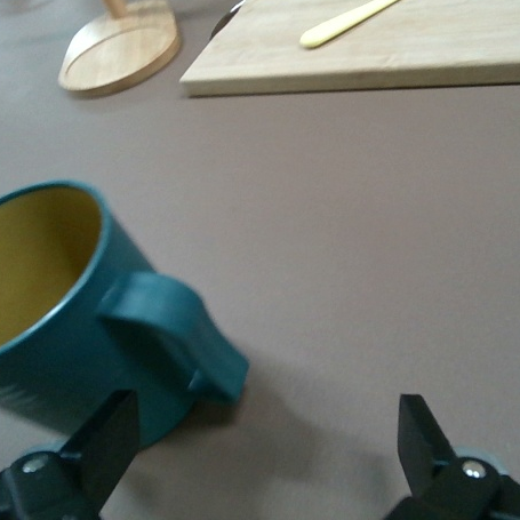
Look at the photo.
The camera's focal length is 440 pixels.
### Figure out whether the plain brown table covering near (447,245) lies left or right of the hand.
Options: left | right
right

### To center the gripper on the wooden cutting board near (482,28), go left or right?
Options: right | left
right

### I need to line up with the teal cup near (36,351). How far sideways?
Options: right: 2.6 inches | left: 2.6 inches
left: 2.6 inches

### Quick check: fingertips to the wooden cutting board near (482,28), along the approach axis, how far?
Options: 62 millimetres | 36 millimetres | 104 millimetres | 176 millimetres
176 millimetres

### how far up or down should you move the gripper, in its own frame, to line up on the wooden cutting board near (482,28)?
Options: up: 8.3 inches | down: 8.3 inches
up: 8.3 inches

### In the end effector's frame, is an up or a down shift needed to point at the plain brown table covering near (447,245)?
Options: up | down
up

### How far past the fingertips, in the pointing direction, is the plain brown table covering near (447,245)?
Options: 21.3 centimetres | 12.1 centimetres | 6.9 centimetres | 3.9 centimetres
6.9 centimetres

